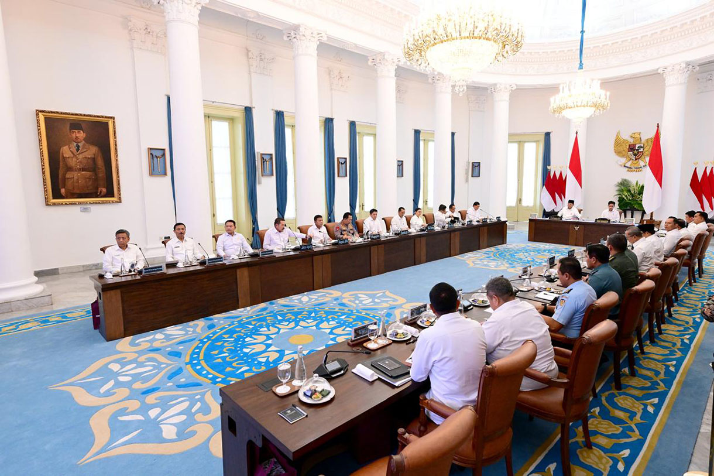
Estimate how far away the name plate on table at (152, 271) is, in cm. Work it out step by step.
Edges: (138, 272), (164, 268)
Actual size: about 33.3 cm
Size in the image = sqrt((164 - 138)^2 + (272 - 268)^2) = 26 px
Focal length: about 390 px
Distance from the camera = focal length * actual size / size in the image = 390 * 33.3 / 26 = 499.5 cm
